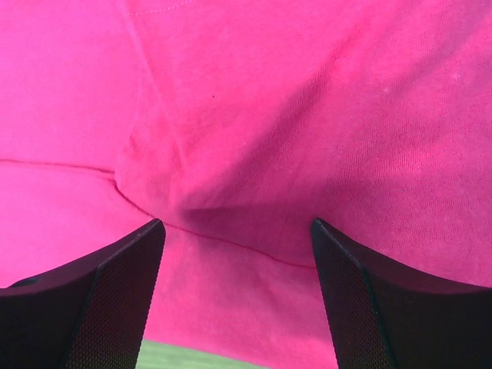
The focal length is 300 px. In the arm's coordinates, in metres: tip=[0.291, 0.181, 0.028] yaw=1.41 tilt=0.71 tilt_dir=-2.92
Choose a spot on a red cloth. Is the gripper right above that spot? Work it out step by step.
Red cloth: pixel (275, 114)
Spot straight below the gripper: (241, 220)
Gap right in the picture ≈ 0.019 m
Gap up in the picture ≈ 0.054 m
Picture right, in the arm's axes = (cos(yaw), sin(yaw)) = (cos(1.41), sin(1.41)) = (0.160, 0.987)
Picture up, in the arm's axes = (-sin(yaw), cos(yaw)) = (-0.987, 0.160)
Move = gap right × picture right + gap up × picture up = 0.019 × (0.160, 0.987) + 0.054 × (-0.987, 0.160) = (-0.050, 0.027) m
New position = tip + move = (0.291, 0.181) + (-0.050, 0.027) = (0.241, 0.208) m
Distance to move = √((-0.050)² + 0.027²) = 0.057 m
Lined up (within 0.02 m)? 0.057 ≥ 0.02, so no
